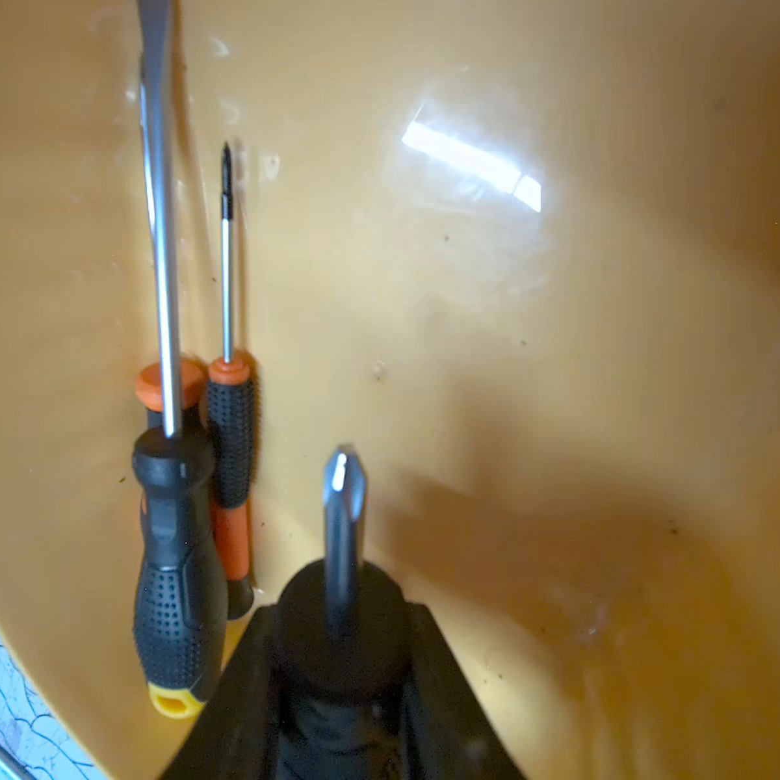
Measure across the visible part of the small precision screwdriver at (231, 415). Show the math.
Real span ≈ 13.4 cm
Endpoints: (222, 153), (239, 617)
Span in pixels = sqrt((239 - 222)^2 + (617 - 153)^2) = 464 px
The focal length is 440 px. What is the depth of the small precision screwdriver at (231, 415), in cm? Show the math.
Distance = focal length * real span / span in pixels = 440 * 13.4 / 464 = 12.7 cm
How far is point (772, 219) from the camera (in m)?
0.072
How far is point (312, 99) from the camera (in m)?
0.090
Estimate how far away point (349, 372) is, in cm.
10.9
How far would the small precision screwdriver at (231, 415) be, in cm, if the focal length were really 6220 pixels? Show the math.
Distance = focal length * real span / span in pixels = 6220 * 13.4 / 464 = 179.6 cm
